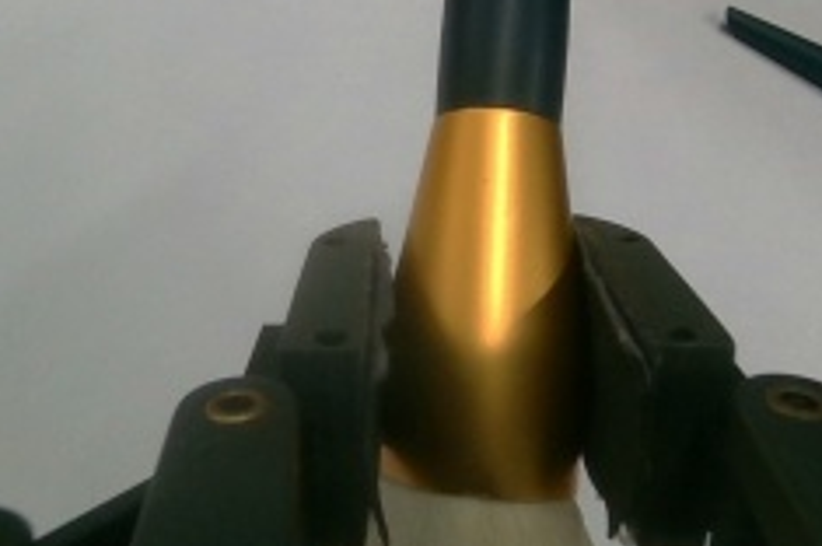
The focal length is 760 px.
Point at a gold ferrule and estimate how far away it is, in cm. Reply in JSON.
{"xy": [480, 386], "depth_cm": 7.9}
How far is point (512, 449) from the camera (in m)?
0.079
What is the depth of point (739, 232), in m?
0.244
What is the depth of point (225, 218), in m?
0.198
